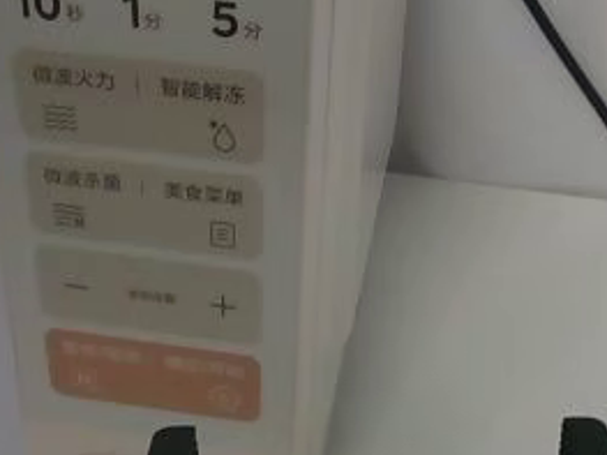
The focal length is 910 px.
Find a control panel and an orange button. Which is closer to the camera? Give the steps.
Control panel: at (139, 121), depth: about 20.9 cm
Orange button: at (148, 386), depth: about 24.4 cm
Compare the depths: 20.9 < 24.4
Answer: control panel
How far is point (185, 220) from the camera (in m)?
0.22
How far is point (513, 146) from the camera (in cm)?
52.5
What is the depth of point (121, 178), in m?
0.22
